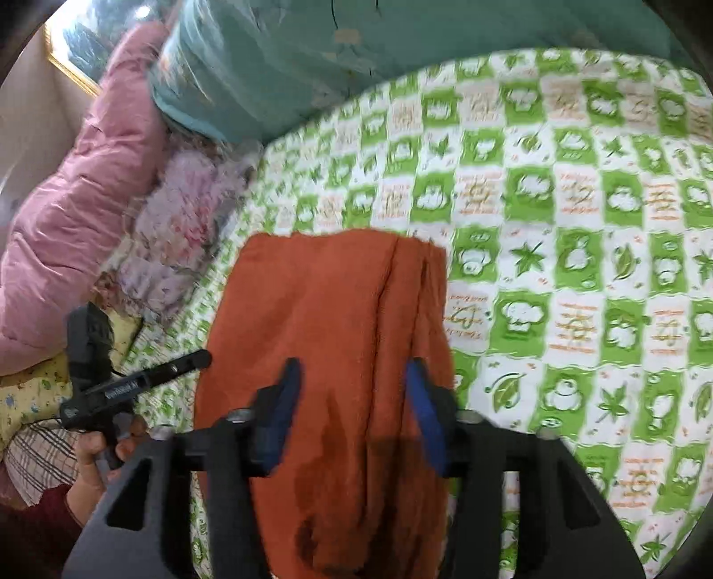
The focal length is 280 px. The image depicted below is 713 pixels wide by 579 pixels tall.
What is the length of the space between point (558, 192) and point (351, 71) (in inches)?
10.45

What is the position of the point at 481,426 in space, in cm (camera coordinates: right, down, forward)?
(4.0, 4.2, 7.2)

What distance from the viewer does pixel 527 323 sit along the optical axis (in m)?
0.152

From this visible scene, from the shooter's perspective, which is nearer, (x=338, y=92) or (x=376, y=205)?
(x=376, y=205)

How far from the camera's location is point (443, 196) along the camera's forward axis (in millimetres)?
204

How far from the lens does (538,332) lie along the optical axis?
0.480 ft

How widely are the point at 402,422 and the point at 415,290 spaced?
0.253 feet

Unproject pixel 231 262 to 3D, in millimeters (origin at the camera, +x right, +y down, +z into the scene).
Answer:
(-198, -51, 413)

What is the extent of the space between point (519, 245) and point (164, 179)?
2.048ft

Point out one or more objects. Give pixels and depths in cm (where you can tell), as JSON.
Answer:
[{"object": "cloth", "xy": [321, 334]}, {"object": "sheet", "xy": [579, 223], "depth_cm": 13.9}]

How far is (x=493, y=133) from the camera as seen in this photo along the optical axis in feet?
0.597

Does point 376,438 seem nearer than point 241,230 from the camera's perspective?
Yes

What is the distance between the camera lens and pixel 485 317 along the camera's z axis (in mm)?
170

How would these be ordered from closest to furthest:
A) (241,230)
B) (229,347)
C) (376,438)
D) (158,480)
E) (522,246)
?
1. (158,480)
2. (376,438)
3. (522,246)
4. (229,347)
5. (241,230)

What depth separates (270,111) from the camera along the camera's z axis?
34.7 centimetres

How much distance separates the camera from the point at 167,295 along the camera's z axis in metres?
0.451

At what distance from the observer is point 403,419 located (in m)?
0.134

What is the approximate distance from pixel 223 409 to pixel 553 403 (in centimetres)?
26.0
